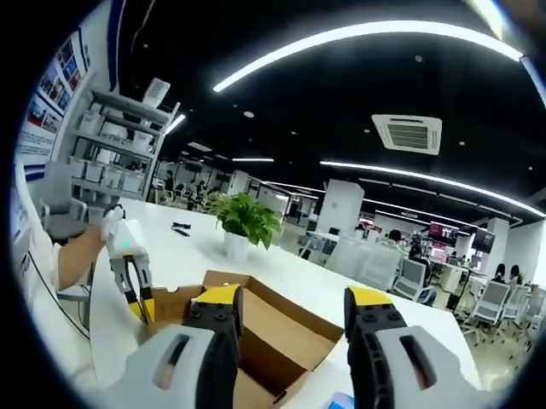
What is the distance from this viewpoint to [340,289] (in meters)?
0.811

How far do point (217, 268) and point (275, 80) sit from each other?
2.444m

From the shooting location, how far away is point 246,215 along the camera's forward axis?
822 mm

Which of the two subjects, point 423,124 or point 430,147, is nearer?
point 423,124

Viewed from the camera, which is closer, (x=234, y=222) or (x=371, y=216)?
(x=234, y=222)

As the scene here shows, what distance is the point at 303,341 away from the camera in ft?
0.922

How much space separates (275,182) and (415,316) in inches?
193.99

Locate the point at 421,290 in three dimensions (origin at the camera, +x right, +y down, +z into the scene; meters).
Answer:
(1.711, 1.059, 1.657)

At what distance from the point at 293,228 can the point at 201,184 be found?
3.130 m

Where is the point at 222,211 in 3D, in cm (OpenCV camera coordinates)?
(-31.9, 2.0, 84.1)

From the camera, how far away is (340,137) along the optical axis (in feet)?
10.010

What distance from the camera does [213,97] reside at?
2724 mm

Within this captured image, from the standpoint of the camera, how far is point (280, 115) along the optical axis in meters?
2.950

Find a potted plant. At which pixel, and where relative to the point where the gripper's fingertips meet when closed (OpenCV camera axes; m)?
(247,222), offset (-0.194, 0.014, 0.688)

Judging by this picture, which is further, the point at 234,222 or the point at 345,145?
the point at 345,145

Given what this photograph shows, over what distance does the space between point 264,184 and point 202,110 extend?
2.750 meters

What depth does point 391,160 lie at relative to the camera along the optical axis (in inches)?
121.57

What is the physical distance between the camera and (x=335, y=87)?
6.074 feet
